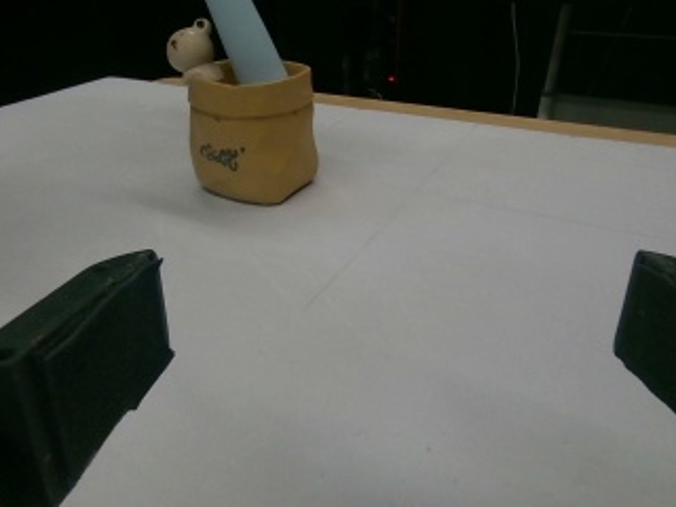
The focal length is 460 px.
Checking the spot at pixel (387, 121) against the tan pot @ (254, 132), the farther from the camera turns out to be the spot at pixel (387, 121).
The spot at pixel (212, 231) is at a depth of 277 mm.
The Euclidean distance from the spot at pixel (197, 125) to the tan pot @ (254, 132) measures 43 mm.
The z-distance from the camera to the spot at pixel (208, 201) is 309 mm.
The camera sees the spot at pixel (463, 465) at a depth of 146 mm.
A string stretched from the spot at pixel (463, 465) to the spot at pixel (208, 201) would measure 231 mm.
